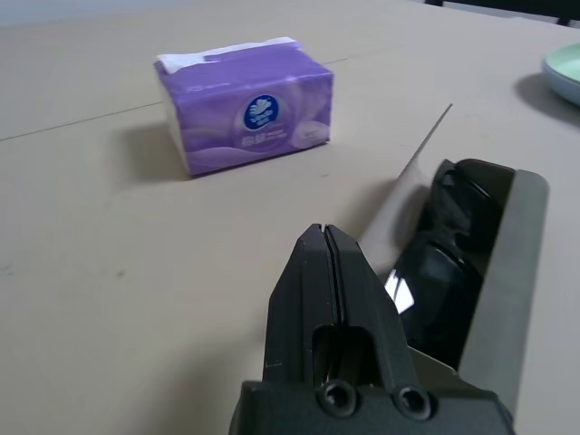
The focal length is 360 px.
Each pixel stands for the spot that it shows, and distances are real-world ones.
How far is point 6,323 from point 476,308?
219 mm

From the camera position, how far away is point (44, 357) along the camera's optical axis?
0.532 ft

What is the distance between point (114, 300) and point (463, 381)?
0.541ft

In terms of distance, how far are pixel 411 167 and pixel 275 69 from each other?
0.12m

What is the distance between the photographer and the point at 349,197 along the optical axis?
0.815 feet

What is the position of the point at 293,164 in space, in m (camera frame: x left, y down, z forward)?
(-0.003, -0.043, 0.282)

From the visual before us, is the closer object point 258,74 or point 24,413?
point 24,413

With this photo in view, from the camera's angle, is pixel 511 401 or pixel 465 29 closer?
pixel 511 401

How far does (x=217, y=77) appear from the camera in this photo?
9.73 inches

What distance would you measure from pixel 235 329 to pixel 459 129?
0.27 meters

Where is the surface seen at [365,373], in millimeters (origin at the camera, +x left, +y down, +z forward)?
(-16, 33, 77)

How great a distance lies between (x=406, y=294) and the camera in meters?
0.15

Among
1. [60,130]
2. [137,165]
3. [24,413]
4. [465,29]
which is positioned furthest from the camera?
[465,29]

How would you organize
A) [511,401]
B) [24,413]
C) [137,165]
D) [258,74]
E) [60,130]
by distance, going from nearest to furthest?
1. [511,401]
2. [24,413]
3. [258,74]
4. [137,165]
5. [60,130]

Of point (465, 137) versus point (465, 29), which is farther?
point (465, 29)

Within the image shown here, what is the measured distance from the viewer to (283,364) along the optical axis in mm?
73

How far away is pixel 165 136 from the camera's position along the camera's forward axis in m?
0.32

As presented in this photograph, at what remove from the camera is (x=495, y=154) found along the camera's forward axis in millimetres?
287

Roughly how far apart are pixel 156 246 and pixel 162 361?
77mm

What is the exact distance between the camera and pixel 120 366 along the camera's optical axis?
15.8 cm

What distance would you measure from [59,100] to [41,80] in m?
0.09

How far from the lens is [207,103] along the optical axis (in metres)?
0.24

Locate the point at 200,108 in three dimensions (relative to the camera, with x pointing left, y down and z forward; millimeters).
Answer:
(59, -73, 235)
